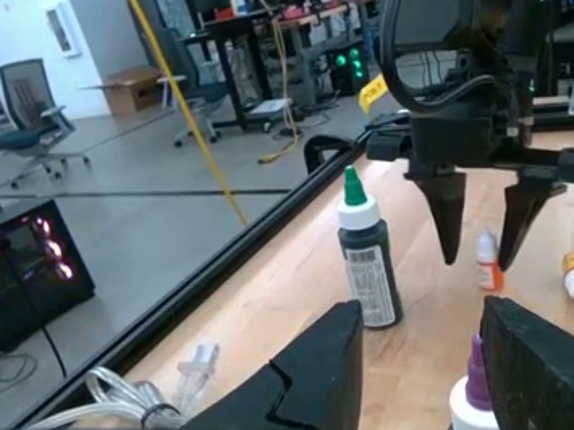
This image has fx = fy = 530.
Point to the purple-tipped bottle. <476, 408>
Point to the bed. I can't find the bed in this picture.
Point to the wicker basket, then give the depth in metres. There isn't a wicker basket in this view.
